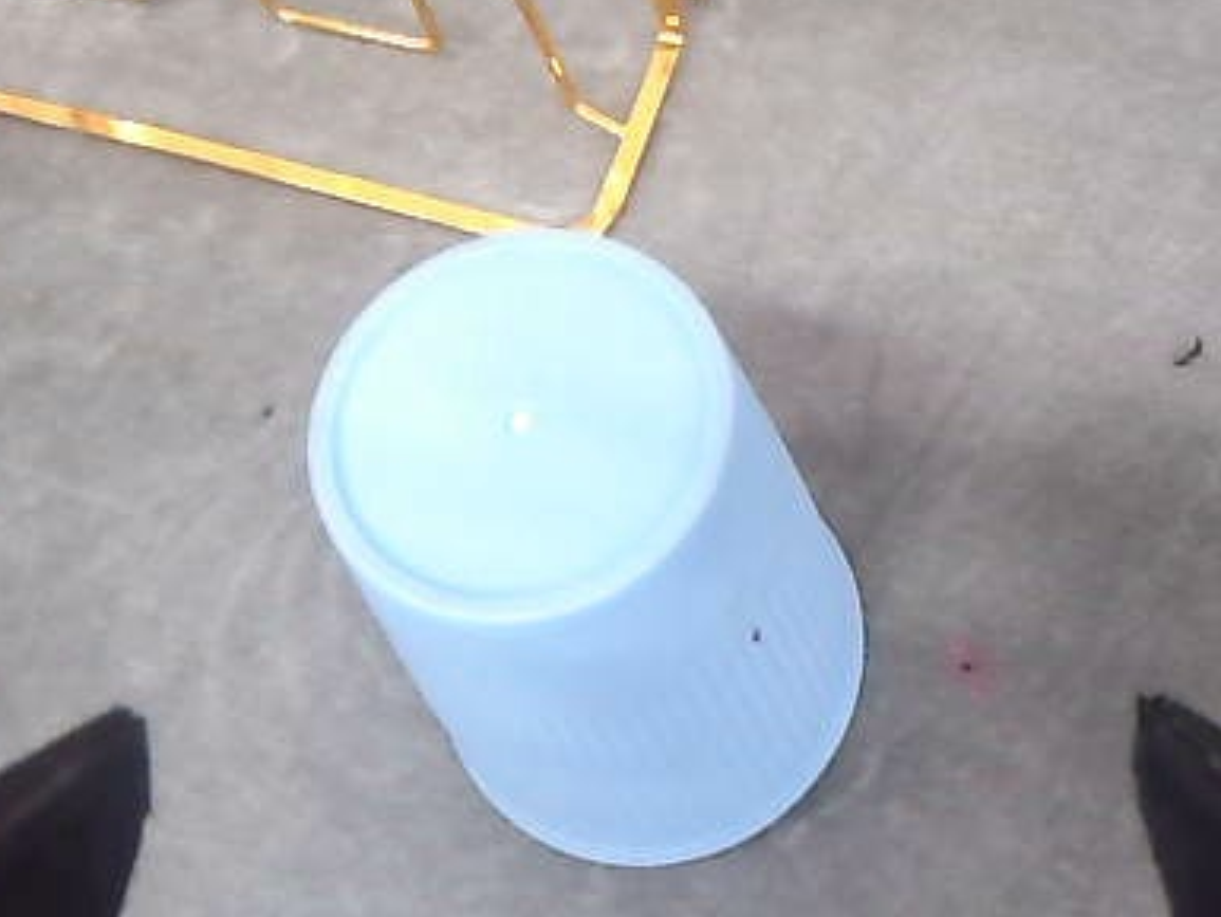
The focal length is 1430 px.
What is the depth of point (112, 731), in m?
0.12
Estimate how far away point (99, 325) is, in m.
0.33
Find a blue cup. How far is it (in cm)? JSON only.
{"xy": [575, 525], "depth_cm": 17.7}
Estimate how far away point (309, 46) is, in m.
0.36
